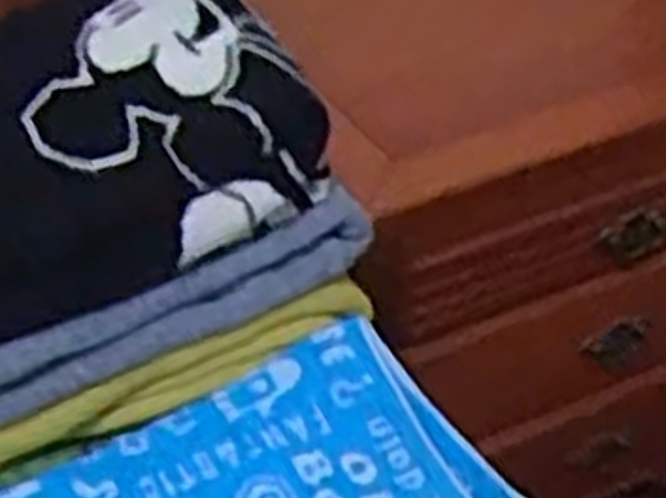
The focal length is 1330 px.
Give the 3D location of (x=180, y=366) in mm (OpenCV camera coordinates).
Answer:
(-90, 70, 786)

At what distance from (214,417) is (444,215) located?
341 mm

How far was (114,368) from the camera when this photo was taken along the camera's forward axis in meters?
0.762

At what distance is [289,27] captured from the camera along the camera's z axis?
4.419ft

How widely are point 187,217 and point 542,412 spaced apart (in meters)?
0.632

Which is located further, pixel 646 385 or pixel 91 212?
pixel 646 385

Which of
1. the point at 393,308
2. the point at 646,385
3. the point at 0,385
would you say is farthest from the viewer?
the point at 646,385

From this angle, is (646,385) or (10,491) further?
(646,385)

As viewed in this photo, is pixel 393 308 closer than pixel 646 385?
Yes

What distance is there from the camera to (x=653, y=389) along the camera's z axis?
1332 millimetres

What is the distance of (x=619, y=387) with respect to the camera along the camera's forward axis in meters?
1.309

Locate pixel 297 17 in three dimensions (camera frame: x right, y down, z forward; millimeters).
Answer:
(-36, -234, 1356)

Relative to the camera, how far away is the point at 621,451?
136.3 centimetres

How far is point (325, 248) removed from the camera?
2.616 feet

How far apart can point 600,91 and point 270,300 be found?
0.450 meters

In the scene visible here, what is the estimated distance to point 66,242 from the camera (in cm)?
73.6

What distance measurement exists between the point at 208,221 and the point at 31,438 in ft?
0.527

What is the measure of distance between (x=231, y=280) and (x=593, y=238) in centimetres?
48.8

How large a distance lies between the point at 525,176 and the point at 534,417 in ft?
0.983

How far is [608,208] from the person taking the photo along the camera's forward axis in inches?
45.49

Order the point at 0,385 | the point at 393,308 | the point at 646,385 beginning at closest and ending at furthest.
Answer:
the point at 0,385 → the point at 393,308 → the point at 646,385

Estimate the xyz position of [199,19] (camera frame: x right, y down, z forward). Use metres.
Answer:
(-0.080, -0.137, 0.799)

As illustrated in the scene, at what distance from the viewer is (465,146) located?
106.9 cm
